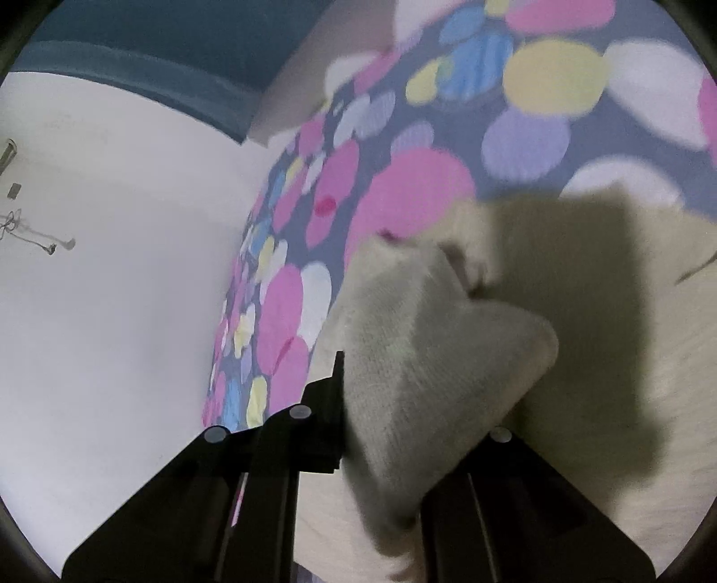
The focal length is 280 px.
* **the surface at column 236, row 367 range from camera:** 56 centimetres
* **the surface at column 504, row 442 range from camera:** 6 centimetres
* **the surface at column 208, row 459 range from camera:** 5 centimetres
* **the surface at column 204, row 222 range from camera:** 108 centimetres
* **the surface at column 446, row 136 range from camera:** 22 centimetres
